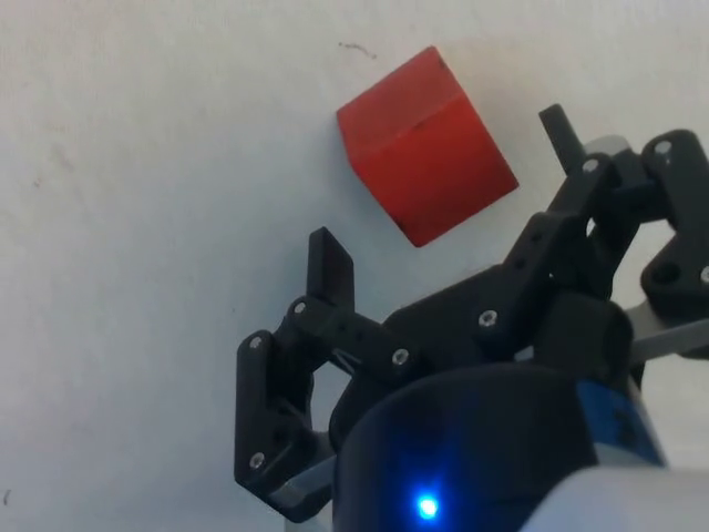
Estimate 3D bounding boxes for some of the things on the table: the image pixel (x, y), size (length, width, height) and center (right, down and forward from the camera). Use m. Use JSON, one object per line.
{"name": "red cube", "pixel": [414, 139], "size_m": [0.048, 0.047, 0.052], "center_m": [0.027, -0.050, 0.273]}

